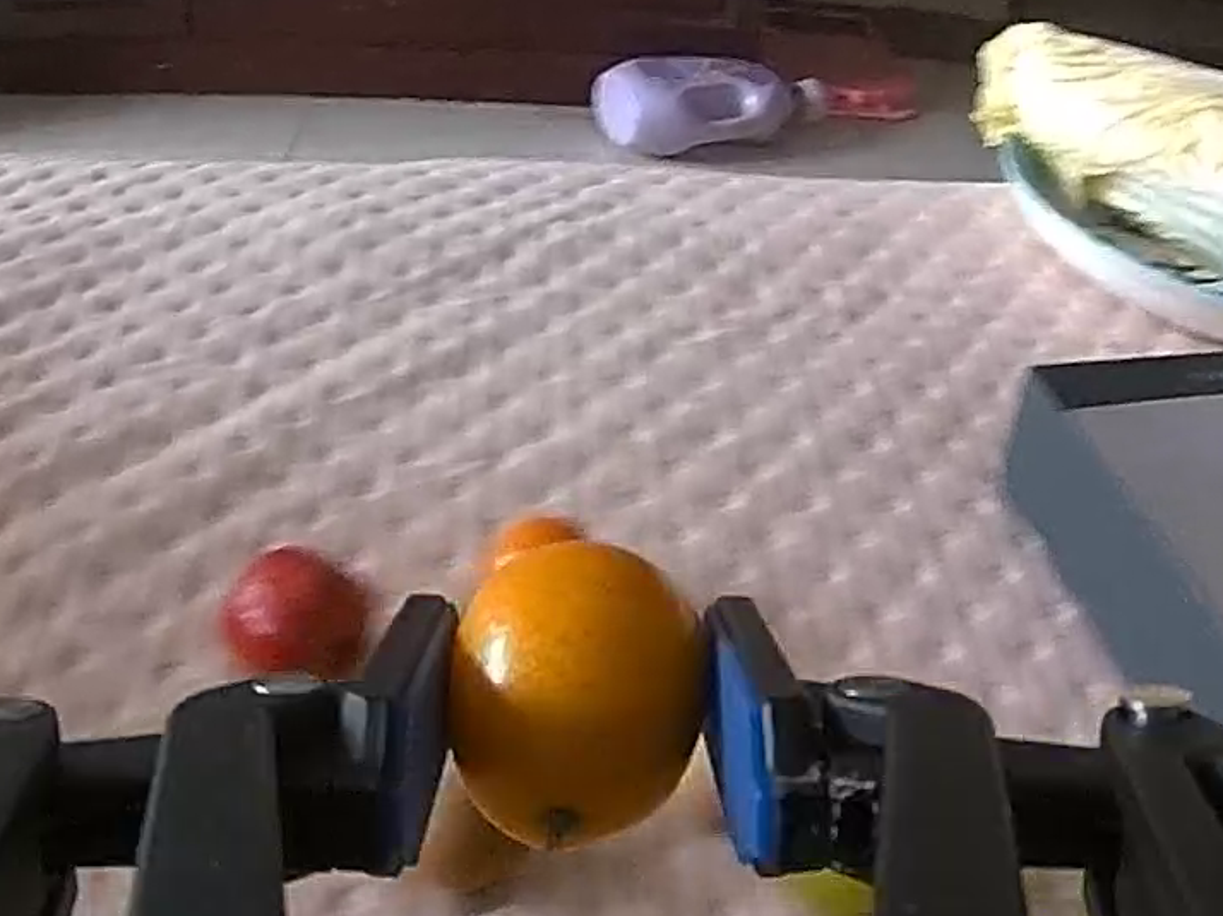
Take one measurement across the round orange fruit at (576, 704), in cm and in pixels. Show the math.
Actual span ≈ 3.3 cm
Edges: (576, 541), (576, 844)
Span in the image = 844 − 541 = 303 px
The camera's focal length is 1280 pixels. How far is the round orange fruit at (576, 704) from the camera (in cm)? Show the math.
Distance = focal length × actual span ÷ span in the image = 1280 × 3.3 ÷ 303 = 13.9 cm
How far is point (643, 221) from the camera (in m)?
0.504
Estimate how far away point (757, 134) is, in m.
1.752
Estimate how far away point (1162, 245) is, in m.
0.516
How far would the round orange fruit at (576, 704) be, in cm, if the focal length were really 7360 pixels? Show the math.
Distance = focal length × actual span ÷ span in the image = 7360 × 3.3 ÷ 303 = 80.2 cm
